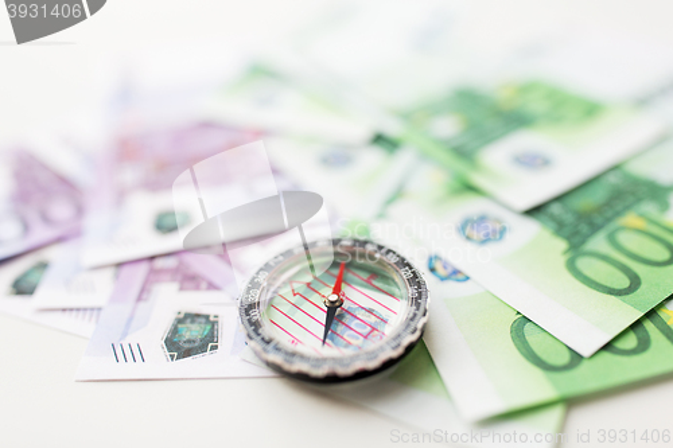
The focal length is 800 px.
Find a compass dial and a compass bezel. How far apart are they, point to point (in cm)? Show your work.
Compass dial: pixel (334, 310), depth ≈ 22.1 cm
Compass bezel: pixel (347, 361), depth ≈ 20.1 cm
Difference across the image ≈ 1.1 cm
Depth difference = 22.1 - 20.1 = 2.0 cm
Distance = √(difference across the image² + depth difference²) = √(1.1² + 2.0²) = 2.3 cm
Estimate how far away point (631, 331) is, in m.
0.217
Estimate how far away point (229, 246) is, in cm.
25.0
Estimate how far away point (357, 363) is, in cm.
20.0
